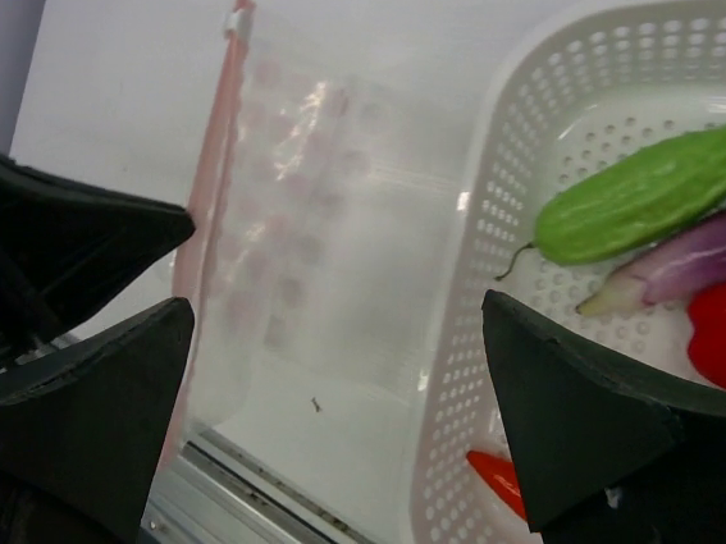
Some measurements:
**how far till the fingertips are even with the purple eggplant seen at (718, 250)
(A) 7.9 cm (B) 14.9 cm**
A

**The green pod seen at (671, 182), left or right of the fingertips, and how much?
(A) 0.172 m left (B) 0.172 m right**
B

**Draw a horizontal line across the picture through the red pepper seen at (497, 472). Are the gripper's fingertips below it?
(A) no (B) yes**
A

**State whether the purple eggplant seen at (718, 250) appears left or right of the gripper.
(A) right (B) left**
A

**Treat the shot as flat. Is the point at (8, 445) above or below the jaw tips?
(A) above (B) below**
B

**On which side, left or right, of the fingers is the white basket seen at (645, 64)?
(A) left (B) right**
B

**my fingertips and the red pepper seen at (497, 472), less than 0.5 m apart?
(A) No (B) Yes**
B

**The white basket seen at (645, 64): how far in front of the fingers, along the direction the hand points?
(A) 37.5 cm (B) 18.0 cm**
B

